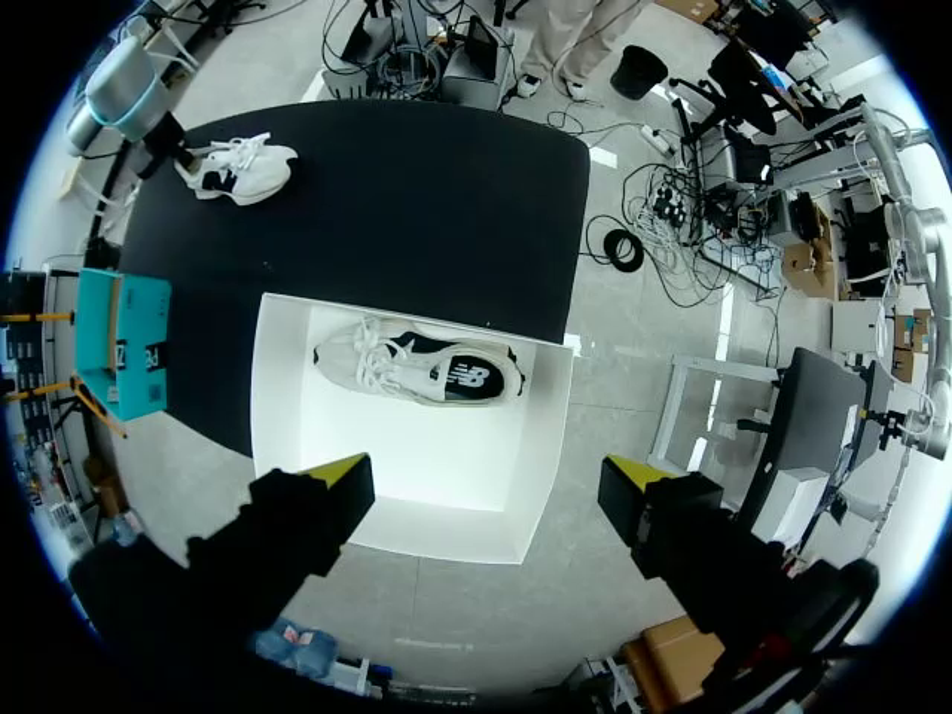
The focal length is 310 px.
pixel of the shoebox: (446,484)
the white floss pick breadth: Not in this picture
